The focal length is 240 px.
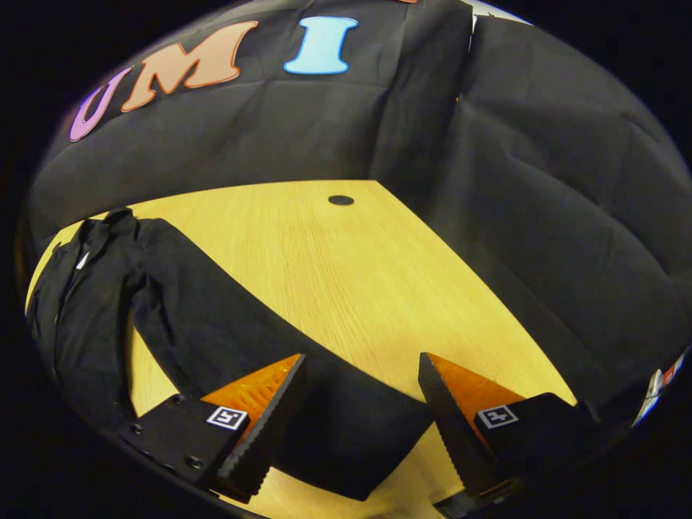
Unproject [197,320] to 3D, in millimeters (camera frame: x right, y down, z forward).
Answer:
(-150, 64, 197)

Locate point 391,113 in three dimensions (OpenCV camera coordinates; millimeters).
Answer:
(115, -459, 529)

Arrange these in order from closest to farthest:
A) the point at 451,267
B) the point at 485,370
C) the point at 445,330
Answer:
the point at 485,370
the point at 445,330
the point at 451,267

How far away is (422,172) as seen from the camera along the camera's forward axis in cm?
66.1

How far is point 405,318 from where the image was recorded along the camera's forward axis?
0.749 feet

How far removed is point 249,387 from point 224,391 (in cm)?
1.5

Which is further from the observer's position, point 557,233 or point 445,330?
point 557,233

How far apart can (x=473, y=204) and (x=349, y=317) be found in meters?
0.61

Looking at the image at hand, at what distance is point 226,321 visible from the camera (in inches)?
7.94

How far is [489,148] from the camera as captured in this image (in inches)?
21.40

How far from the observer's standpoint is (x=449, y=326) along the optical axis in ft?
0.73

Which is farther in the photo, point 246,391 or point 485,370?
point 485,370

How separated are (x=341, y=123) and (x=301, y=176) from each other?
19.2 cm

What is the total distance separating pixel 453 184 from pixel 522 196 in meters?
0.23

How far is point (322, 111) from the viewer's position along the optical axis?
492 mm

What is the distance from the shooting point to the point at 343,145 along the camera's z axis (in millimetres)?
564

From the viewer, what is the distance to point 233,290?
23.7cm

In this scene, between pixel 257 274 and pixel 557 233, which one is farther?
pixel 557 233

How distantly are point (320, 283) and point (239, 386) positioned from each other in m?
0.17

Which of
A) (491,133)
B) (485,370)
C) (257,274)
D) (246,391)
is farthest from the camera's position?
(491,133)

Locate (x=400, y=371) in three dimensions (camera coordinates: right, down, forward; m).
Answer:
(0.045, 0.106, 0.176)

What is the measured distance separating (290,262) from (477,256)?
573mm

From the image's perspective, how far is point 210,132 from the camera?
1.463ft
